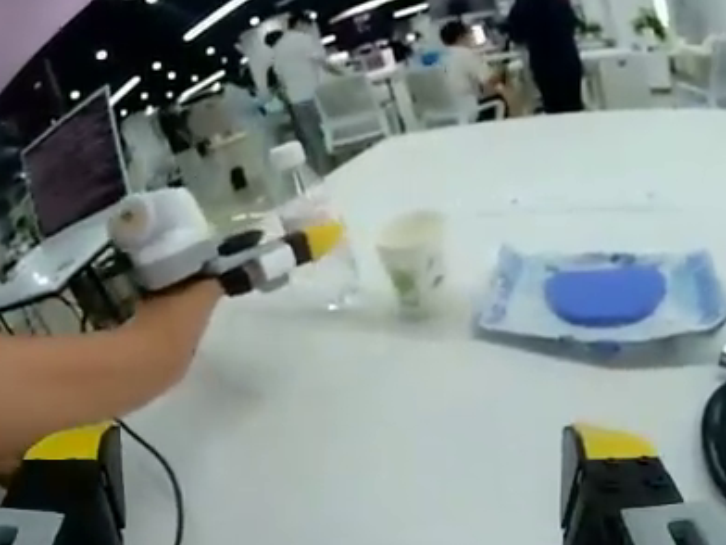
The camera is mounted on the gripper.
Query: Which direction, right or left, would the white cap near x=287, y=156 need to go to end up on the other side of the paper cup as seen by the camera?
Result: Right.
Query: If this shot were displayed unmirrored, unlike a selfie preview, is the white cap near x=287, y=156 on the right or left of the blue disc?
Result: Left.
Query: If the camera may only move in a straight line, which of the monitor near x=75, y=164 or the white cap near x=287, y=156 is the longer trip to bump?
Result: The monitor.
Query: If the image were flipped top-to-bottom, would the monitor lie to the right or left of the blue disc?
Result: Left.
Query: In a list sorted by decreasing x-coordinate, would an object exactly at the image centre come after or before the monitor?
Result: Before.
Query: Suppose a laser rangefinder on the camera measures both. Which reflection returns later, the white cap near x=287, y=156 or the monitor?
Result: The monitor.
